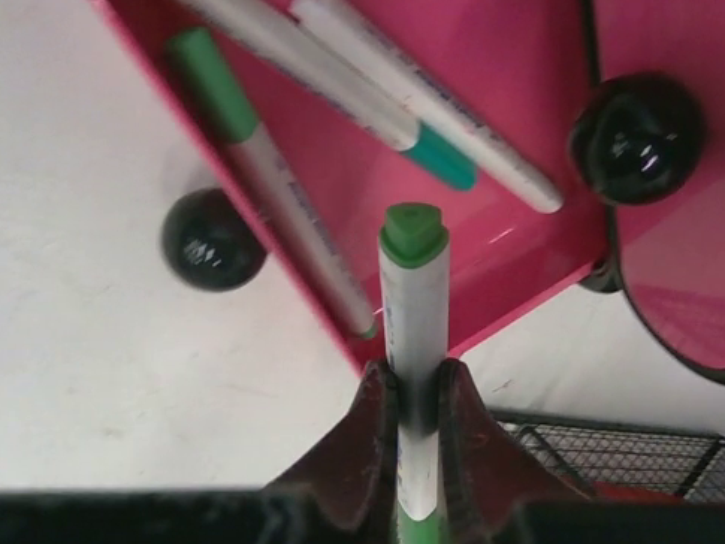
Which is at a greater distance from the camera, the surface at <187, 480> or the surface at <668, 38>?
The surface at <187, 480>.

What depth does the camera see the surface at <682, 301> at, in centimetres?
18.3 centimetres.

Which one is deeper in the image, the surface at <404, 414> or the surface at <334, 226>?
The surface at <334, 226>.

